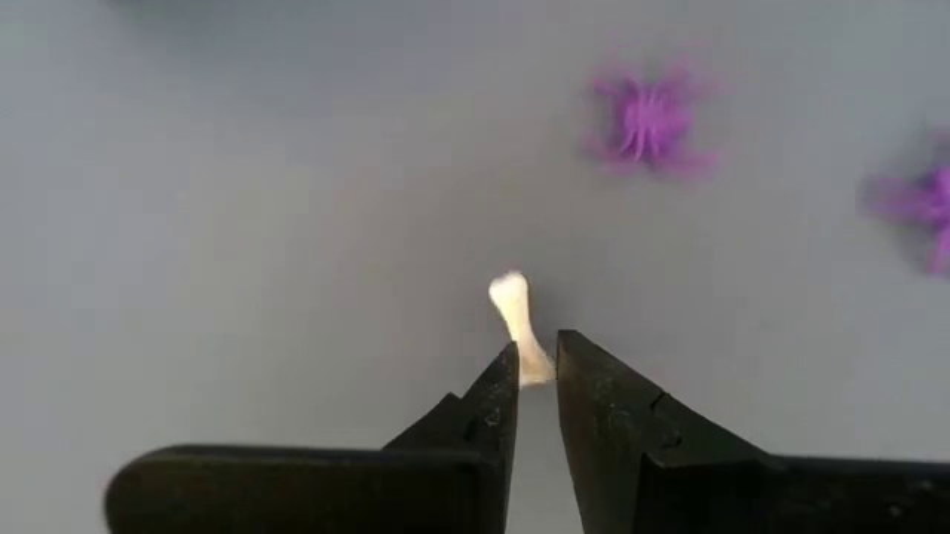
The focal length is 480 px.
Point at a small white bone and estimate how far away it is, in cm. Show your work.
Pixel: (509, 287)
Endpoints: (504, 276), (539, 383)
Apparent span = √((539 - 504)² + (383 - 276)²) = 113 px
Actual span ≈ 2.5 cm
Distance = focal length · actual span / apparent span = 480 · 2.5 / 113 = 10.6 cm
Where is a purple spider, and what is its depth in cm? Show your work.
Pixel: (650, 104)
Endpoints: (643, 83), (652, 167)
Apparent span = √((652 - 643)² + (167 - 83)²) = 84 px
Actual span ≈ 2.0 cm
Distance = focal length · actual span / apparent span = 480 · 2.0 / 84 = 11.4 cm
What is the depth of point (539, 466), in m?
0.110
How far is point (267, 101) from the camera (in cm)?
11.4
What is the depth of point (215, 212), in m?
0.114
